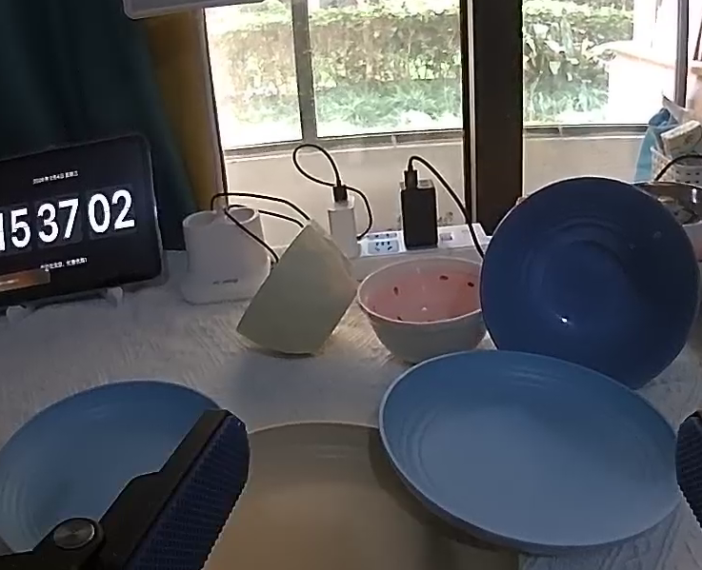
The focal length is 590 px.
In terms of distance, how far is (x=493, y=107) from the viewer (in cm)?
71.6

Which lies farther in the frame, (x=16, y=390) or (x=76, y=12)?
(x=76, y=12)

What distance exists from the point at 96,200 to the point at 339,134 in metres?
1.64

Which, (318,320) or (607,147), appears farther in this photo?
(607,147)

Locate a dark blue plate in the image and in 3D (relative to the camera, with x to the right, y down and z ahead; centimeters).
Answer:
[591, 279], at (20.5, -0.4, 47.4)

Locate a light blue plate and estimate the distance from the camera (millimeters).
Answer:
(88, 463), 397 millimeters

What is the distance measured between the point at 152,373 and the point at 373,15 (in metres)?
1.82

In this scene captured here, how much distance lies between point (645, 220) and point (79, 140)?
647 mm

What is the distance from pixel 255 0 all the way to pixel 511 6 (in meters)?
0.33

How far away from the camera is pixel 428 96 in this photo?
6.960 ft

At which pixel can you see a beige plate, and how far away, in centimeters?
[352,568], 30.8 centimeters

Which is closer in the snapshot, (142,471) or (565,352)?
(142,471)

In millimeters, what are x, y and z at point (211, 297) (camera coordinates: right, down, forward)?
(-153, 14, 630)

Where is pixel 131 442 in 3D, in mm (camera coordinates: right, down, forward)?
(-172, 120, 420)

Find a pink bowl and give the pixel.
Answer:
[424, 306]

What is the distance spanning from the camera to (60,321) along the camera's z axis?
606 mm

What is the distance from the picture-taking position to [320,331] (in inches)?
19.13

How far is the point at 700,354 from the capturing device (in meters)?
0.43

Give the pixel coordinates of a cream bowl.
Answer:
(296,303)

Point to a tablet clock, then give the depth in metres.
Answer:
(64, 223), 0.639 metres

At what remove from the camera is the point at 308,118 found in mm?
2170

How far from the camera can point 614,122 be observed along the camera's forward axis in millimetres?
2174

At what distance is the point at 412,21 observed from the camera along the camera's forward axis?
197.0 centimetres
